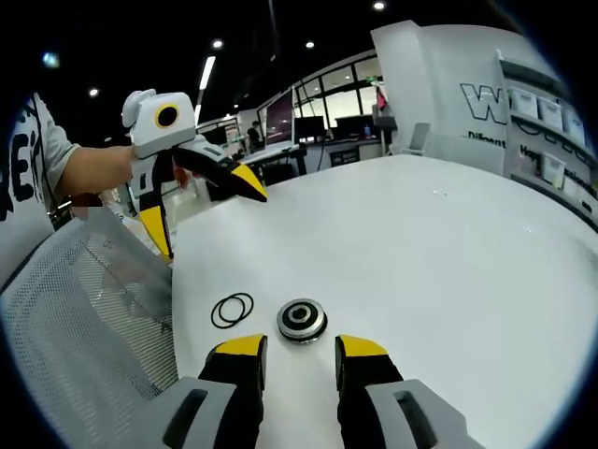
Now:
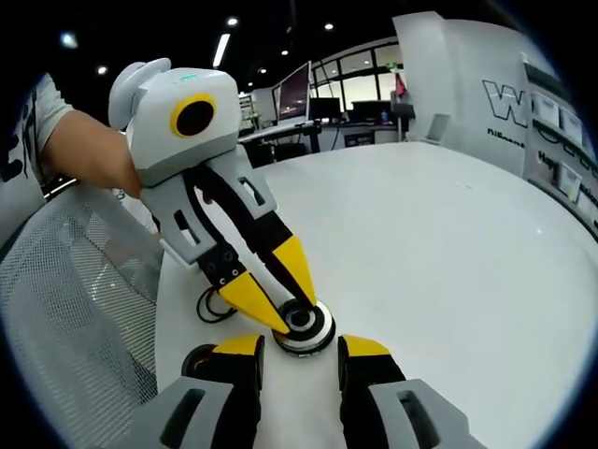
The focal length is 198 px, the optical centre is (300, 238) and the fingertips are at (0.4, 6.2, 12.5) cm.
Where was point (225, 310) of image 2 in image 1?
[236, 317]
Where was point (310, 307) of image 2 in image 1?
[306, 304]
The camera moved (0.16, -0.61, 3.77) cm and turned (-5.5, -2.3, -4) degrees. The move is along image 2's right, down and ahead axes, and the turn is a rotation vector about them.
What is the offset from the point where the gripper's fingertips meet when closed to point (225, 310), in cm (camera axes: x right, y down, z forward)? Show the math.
Same point in image 1: (236, 317)
Lens distortion: small
With the camera's turn undone = (236, 317) rotated by (5.5, 2.3, 4) degrees = (242, 291)
Disparity in y = 291 − 310 = -19 px
Pixels from centre = 291 − 238 = 53 px
Depth = (focal length × move down − pixels from centre × move ahead) ÷ disparity = (198 × (-0.61) − 53 × 3.77) ÷ (-19) = (-120.78 − 199.81) ÷ (-19) = -320.59 ÷ (-19) = 16.9 cm
Right of the camera ≈ -7.1 cm
Down from the camera ≈ 6.7 cm
From the fingertips = (right, down, depth) − fingertips = (-7.1, 6.7, 16.9) − (0.4, 6.2, 12.5) = (-7.5, 0.5, 4.4) cm
Between the fingers? no
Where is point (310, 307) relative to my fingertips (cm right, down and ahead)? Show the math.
Same point in image 1: (306, 304)
Lens distortion: small
With the camera's turn undone = (306, 304) rotated by (5.5, 2.3, 4) degrees = (310, 284)
Disparity in y = 284 − 307 = -23 px
Pixels from centre = 284 − 238 = 46 px
Depth = (focal length × move down − pixels from centre × move ahead) ÷ disparity = (198 × (-0.61) − 46 × 3.77) ÷ (-23) = (-120.78 − 173.42) ÷ (-23) = -294.2 ÷ (-23) = 12.8 cm
Right of the camera = (x − centre x) × depth ÷ focal length = (310 − 300) × 12.8 ÷ 198 = 0.6 cm
Down from the camera = (y − centre y) × depth ÷ focal length = (307 − 238) × 12.8 ÷ 198 = 4.5 cm
From the fingertips = (right, down, depth) − fingertips = (0.6, 4.5, 12.8) − (0.4, 6.2, 12.5) = (0.2, -1.7, 0.3) cm
Between the fingers? maybe
